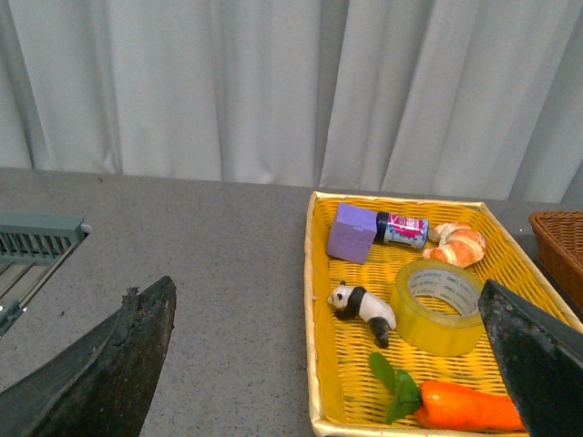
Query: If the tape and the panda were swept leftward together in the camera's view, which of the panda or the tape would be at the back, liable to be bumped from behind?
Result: the tape
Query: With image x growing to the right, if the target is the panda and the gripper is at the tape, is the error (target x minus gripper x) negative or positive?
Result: negative
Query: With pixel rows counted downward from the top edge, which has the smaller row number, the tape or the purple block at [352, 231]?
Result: the purple block
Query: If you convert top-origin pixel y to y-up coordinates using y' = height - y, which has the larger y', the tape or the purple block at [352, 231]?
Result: the purple block
